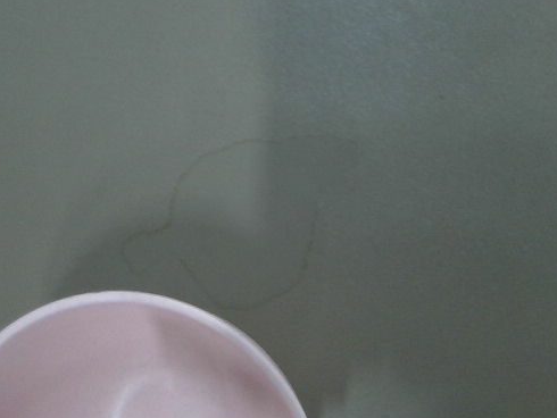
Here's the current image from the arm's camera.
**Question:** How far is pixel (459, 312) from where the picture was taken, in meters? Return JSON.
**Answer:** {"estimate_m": 0.211}

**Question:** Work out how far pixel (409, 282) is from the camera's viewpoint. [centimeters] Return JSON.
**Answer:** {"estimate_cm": 21.5}

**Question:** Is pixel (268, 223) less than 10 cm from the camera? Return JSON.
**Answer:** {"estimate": false}

